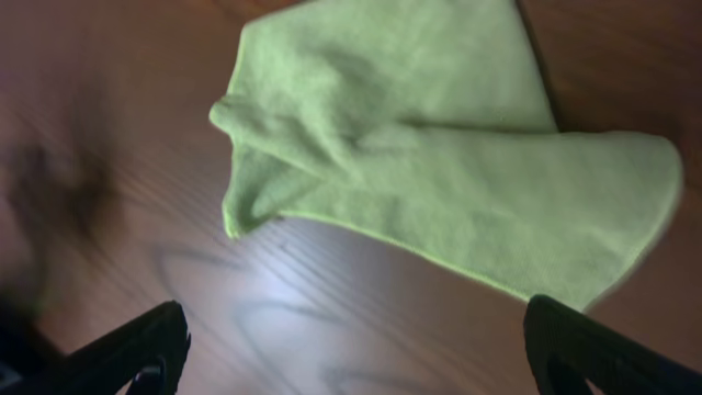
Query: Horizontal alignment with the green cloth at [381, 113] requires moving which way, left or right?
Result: right
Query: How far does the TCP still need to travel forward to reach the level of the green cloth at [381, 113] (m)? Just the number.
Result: 0.197
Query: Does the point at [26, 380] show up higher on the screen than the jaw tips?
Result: no
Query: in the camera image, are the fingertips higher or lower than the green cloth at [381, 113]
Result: lower
